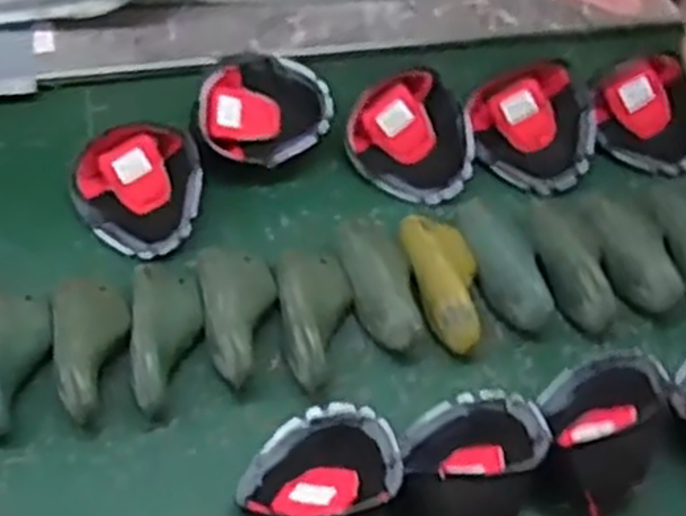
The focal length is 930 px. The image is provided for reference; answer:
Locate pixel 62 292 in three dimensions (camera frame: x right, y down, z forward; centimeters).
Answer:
(-27.3, 3.4, 90.2)

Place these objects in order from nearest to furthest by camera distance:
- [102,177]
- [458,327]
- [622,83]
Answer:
[458,327]
[102,177]
[622,83]

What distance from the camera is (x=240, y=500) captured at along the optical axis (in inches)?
30.81

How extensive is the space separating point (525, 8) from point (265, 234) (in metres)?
0.49

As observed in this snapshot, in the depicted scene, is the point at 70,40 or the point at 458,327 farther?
the point at 70,40

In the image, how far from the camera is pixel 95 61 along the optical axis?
1.11m

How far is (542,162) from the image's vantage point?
1082 millimetres

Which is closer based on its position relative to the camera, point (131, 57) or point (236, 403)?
point (236, 403)

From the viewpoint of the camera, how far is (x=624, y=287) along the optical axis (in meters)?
0.96

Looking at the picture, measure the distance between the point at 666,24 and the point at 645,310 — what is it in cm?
44.5

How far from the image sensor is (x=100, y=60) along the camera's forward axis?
111.0cm

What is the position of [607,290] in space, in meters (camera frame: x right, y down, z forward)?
(0.256, 0.032, 0.905)

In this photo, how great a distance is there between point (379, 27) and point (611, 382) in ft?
1.80

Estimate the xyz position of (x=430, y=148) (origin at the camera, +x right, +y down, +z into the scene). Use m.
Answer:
(0.098, -0.121, 1.048)

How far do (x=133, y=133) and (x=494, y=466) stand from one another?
0.50 metres

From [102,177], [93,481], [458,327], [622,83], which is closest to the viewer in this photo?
[93,481]

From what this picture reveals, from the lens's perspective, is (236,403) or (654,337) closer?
(236,403)

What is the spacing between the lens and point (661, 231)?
100.4 cm

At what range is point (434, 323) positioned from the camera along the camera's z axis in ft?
2.98

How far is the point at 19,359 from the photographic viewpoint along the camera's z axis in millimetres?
830

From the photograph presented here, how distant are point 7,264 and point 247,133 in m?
0.29

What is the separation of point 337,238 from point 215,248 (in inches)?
4.91

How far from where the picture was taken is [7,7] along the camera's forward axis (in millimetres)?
1108
